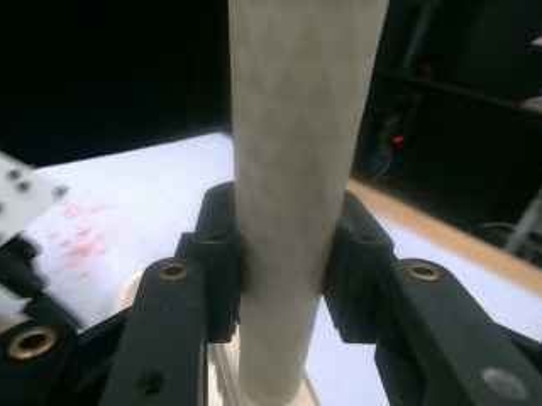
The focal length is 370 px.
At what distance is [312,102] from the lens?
0.209 feet

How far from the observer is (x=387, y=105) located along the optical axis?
73.37 inches

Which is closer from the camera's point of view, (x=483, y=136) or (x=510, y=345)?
(x=510, y=345)

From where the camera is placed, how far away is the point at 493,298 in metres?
0.38

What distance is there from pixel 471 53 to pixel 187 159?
5.470ft

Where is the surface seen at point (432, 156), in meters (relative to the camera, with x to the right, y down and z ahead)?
(0.776, -0.225, 1.828)

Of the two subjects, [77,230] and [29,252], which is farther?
[77,230]

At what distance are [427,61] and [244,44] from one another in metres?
2.08

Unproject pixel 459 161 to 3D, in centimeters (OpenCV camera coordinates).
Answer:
(84.7, -18.7, 171.4)

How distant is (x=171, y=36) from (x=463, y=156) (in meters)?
1.33

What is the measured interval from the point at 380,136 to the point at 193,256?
6.372 feet

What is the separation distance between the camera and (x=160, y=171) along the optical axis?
0.49 meters

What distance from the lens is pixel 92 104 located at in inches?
41.63

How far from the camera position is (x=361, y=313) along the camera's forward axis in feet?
0.27

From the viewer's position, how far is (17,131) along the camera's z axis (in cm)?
91.5

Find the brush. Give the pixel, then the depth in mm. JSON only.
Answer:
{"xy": [298, 153], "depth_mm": 69}

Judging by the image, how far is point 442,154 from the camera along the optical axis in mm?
1780

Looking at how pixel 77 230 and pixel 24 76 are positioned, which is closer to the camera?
pixel 77 230
